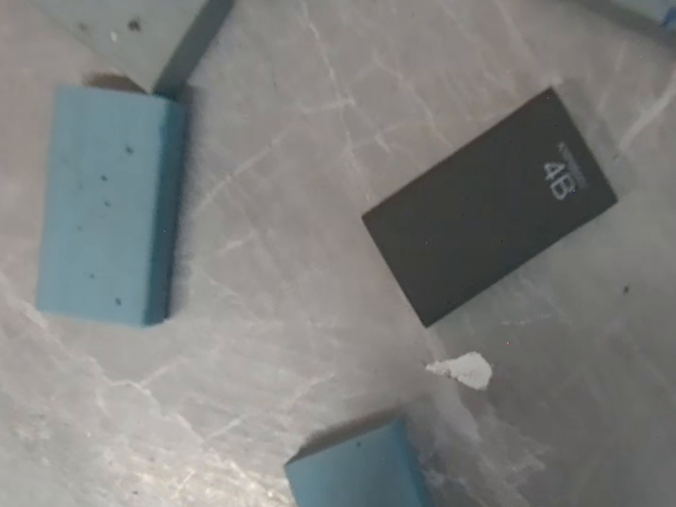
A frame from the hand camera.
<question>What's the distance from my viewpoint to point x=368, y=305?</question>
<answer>~0.137 metres</answer>
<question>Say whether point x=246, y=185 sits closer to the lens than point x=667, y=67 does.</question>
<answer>no</answer>
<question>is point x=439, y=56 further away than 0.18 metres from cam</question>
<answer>no</answer>
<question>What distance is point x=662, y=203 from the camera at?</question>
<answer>~0.122 metres</answer>
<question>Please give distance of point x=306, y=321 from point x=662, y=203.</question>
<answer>~0.078 metres</answer>
